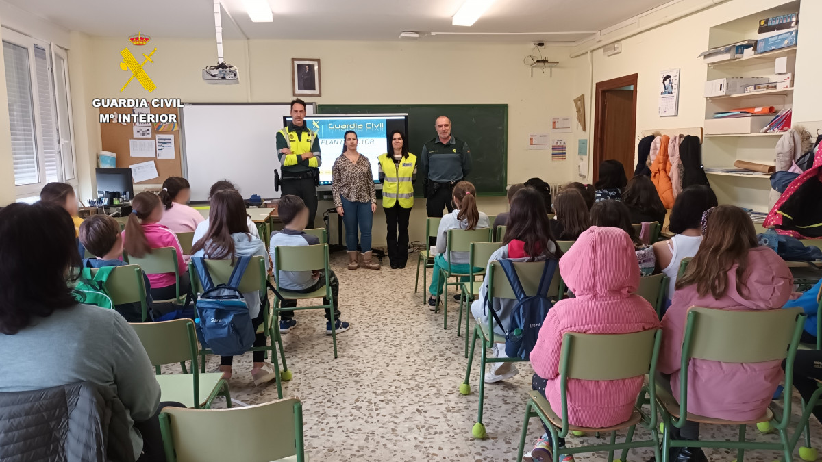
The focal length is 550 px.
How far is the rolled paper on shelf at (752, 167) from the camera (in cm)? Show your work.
Edges: (734, 163), (775, 170)
True size ≈ 34.5 cm
Size in the image = √((775 - 734)² + (170 - 163)²) = 42 px
Distance from the camera = focal length × true size / size in the image = 550 × 34.5 / 42 = 451.8 cm
